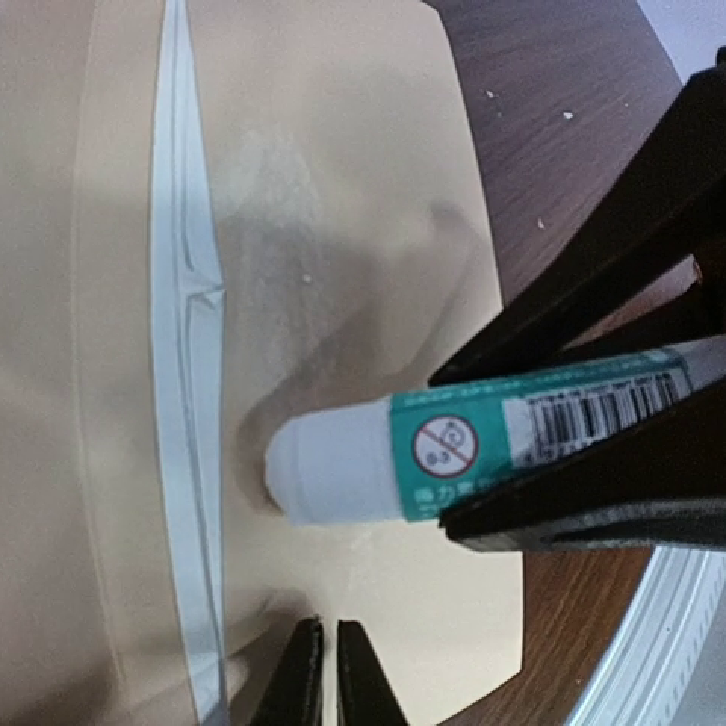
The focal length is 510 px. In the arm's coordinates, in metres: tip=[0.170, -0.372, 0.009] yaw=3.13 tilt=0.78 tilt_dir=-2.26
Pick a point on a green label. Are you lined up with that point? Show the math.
Green label: at (468, 437)
Going straight down, the gripper lands at: (319, 636)
Gap right in the picture ~ 0.005 m
Gap up in the picture ~ 0.041 m
Picture right, in the arm's axes = (cos(yaw), sin(yaw)) = (cos(3.13), sin(3.13)) = (-1.000, 0.012)
Picture up, in the arm's axes = (-sin(yaw), cos(yaw)) = (-0.012, -1.000)
Move = gap right * picture right + gap up * picture up = 0.005 * (-1.000, 0.012) + 0.041 * (-0.012, -1.000) = (-0.005, -0.041) m
New position = tip + move = (0.170, -0.372) + (-0.005, -0.041) = (0.165, -0.413) m
Distance to move = sqrt((-0.005)**2 + (-0.041)**2) = 0.041 m
Lined up (within 0.02 m)? 0.041 >= 0.02, so no
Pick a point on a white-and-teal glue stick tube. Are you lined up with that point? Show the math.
White-and-teal glue stick tube: at (397, 457)
Going straight down, the gripper lands at: (319, 636)
Gap right in the picture ~ -0.002 m
Gap up in the picture ~ 0.038 m
Picture right, in the arm's axes = (cos(yaw), sin(yaw)) = (cos(3.13), sin(3.13)) = (-1.000, 0.012)
Picture up, in the arm's axes = (-sin(yaw), cos(yaw)) = (-0.012, -1.000)
Move = gap right * picture right + gap up * picture up = -0.002 * (-1.000, 0.012) + 0.038 * (-0.012, -1.000) = (0.002, -0.038) m
New position = tip + move = (0.170, -0.372) + (0.002, -0.038) = (0.172, -0.410) m
Distance to move = sqrt(0.002**2 + (-0.038)**2) = 0.038 m
Lined up (within 0.02 m)? 0.038 >= 0.02, so no
